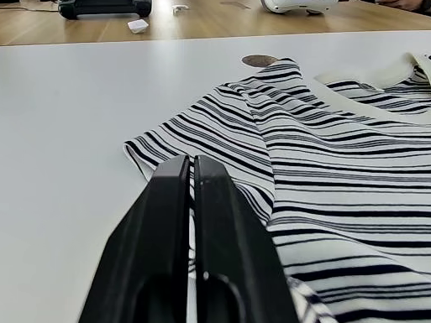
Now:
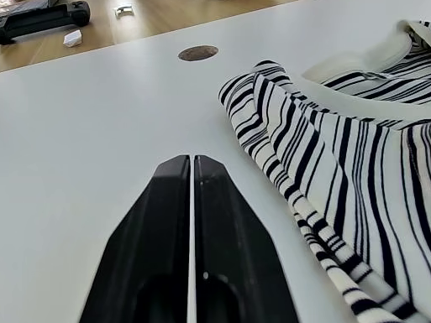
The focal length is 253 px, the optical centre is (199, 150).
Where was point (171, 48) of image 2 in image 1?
[232, 52]
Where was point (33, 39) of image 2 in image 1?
[96, 20]
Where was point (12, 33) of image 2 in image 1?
[79, 10]
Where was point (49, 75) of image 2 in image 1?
[116, 55]
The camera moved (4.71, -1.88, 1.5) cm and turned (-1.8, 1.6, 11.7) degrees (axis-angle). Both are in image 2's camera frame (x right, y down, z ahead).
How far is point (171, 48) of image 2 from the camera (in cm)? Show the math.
Same point in image 1: (232, 52)
Lens distortion: small
Without the rotation = (232, 52) rotated by (1.8, -1.6, -11.7) degrees = (204, 39)
Disparity in x = 204 - 171 = 33 px
Pixels from centre = 204 - 199 = 5 px
Depth = (focal length * move right - pixels from centre * move ahead) / disparity = (253 * 4.71 - 5 * 1.5) / 33 = (1191.63 - 7.5) / 33 = 1184.13 / 33 = 35.9 cm
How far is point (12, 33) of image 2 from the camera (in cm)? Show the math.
Same point in image 1: (79, 10)
Lens distortion: small
Without the rotation = (79, 10) rotated by (1.8, -1.6, -11.7) degrees = (40, 26)
Disparity in x = 40 - 12 = 28 px
Pixels from centre = 40 - 199 = -159 px
Depth = (focal length * move right - pixels from centre * move ahead) / disparity = (253 * 4.71 - (-159) * 1.5) / 28 = (1191.63 - (-238.5)) / 28 = 1430.13 / 28 = 51.1 cm
